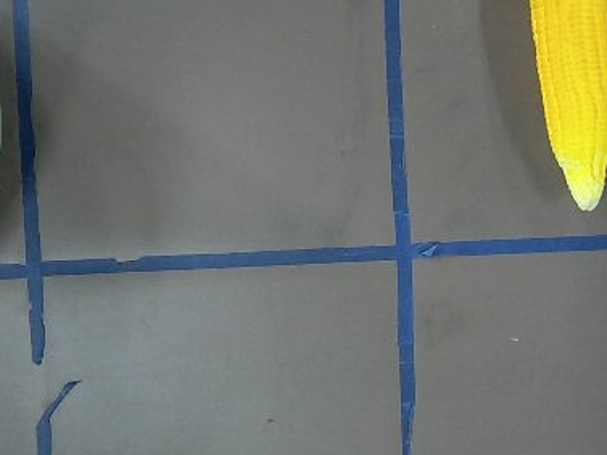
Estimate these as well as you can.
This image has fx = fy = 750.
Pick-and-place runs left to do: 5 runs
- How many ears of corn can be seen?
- Just one
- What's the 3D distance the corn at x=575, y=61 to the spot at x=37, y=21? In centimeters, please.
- Approximately 34.2 centimetres
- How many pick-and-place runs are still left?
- There are 5 runs left to do.
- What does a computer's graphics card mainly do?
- It produces the images that are shown on the screen.
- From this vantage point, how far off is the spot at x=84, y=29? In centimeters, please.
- Approximately 49.6 centimetres
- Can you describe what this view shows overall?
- The view looks down on a plain grey-brown surface marked into sections with strips of blue tape. A bright yellow ear of corn pokes in at the upper right. A sliver of something greenish is just visible at the left edge.
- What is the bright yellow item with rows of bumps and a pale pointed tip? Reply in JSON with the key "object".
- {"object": "ear of corn"}
